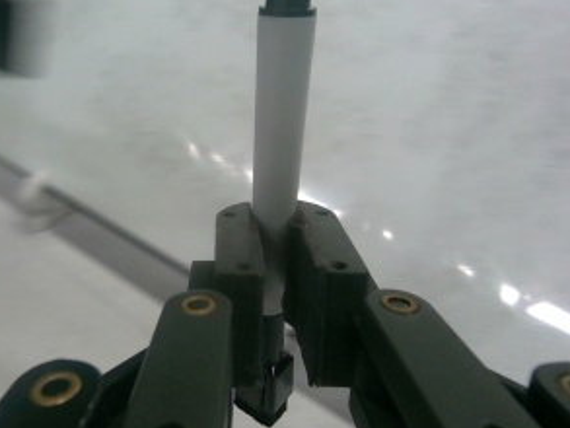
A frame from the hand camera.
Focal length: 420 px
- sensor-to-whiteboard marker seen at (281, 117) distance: 8 cm
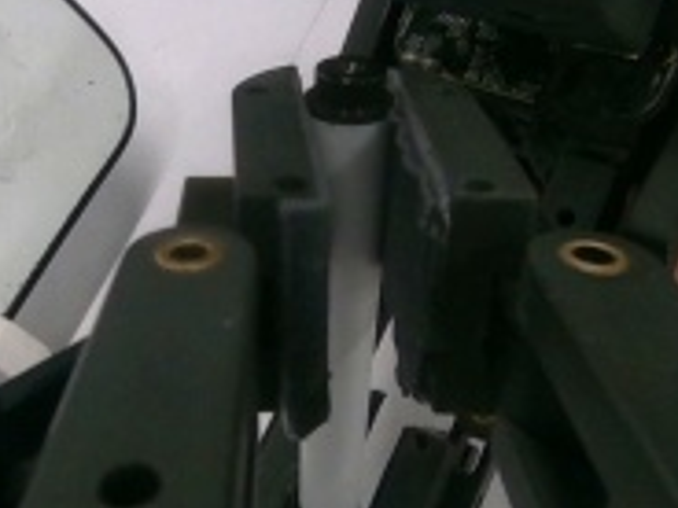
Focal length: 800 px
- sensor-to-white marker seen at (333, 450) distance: 12 cm
